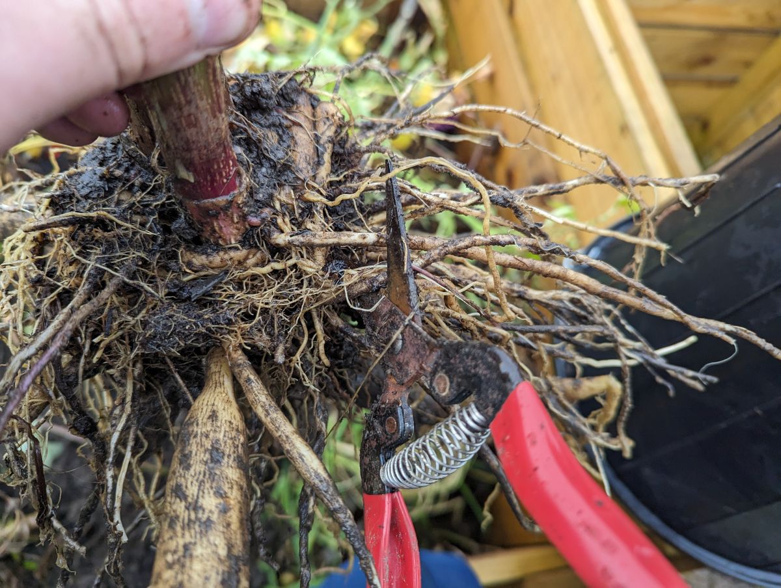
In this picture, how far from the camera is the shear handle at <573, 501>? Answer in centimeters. 16.4 cm
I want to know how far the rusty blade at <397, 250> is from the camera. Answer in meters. 0.198 m
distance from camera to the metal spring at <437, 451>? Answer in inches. 7.1 in
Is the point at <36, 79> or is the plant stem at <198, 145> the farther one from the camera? The plant stem at <198, 145>
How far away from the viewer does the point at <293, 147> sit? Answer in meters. 0.238 m
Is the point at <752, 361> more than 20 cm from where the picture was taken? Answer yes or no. Yes
